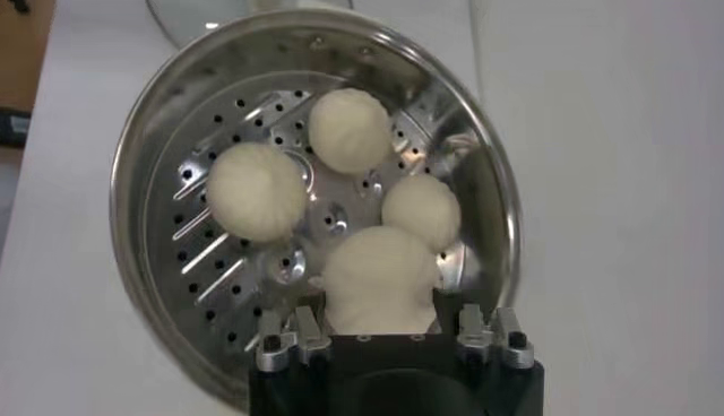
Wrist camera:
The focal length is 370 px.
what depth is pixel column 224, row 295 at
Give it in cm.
Roughly 28.0 centimetres.
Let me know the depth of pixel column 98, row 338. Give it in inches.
Roughly 14.4 inches.
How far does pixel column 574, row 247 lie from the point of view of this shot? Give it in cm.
Roughly 56.7 centimetres.
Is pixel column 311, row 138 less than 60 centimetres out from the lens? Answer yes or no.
Yes.
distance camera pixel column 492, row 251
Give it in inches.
Roughly 12.5 inches.
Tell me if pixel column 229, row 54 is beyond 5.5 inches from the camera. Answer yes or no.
Yes.
